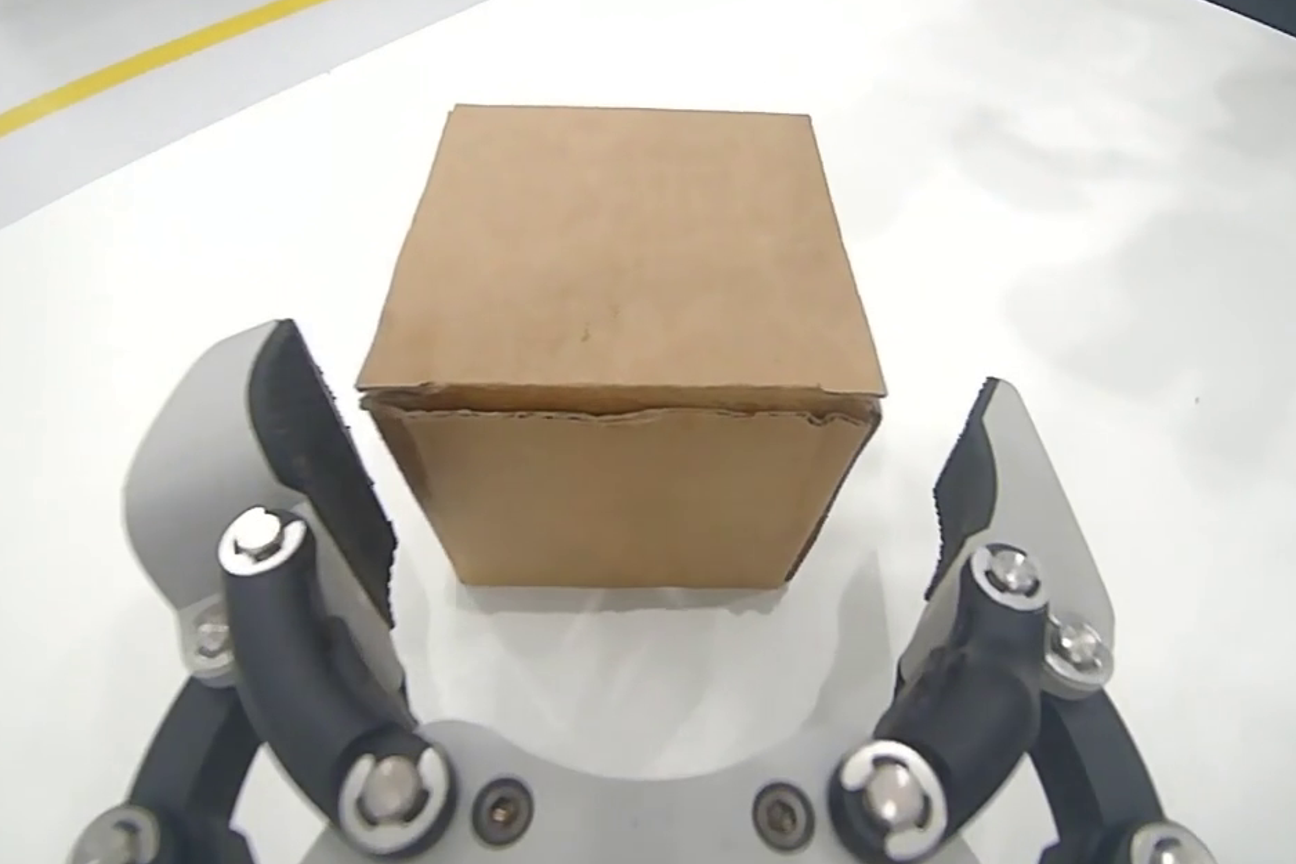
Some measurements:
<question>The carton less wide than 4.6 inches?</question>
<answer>Yes</answer>
